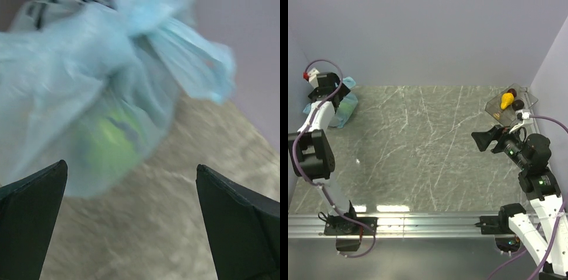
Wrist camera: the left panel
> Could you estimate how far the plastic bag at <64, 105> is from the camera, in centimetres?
17.9 centimetres.
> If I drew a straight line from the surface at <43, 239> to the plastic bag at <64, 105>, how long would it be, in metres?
0.101 metres.
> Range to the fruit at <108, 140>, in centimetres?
22.9 centimetres.
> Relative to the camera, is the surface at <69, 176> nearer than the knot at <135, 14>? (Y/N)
N.
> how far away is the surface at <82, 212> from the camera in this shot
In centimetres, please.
29.2 centimetres.
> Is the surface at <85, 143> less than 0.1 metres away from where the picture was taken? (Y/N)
N.
